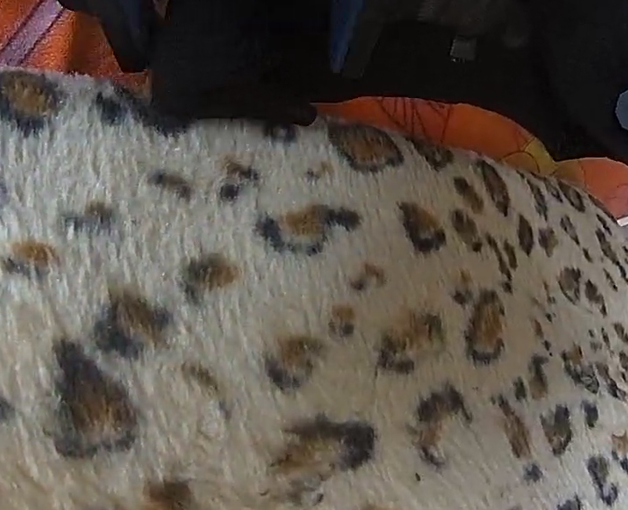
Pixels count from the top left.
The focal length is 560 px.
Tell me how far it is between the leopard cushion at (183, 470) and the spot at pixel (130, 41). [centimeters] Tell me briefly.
About 7.7 cm, straight-line.

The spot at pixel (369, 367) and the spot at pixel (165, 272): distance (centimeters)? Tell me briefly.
Around 4.5 cm.

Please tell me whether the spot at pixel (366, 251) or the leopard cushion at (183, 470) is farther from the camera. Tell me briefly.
the spot at pixel (366, 251)

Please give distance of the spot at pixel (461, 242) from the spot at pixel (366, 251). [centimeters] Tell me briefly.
Around 3.8 cm, point to point.

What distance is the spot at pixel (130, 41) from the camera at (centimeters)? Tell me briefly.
Roughly 9.6 cm.

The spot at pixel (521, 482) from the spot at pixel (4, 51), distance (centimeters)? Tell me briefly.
Roughly 15.1 cm.

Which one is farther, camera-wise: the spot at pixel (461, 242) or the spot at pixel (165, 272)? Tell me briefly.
The spot at pixel (461, 242), by depth.

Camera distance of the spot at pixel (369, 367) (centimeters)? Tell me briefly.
Roughly 11.1 cm from the viewpoint.

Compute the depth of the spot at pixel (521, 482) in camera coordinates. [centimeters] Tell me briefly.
Close to 11.4 cm.

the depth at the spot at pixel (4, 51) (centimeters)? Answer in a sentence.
It's about 10.3 cm away.

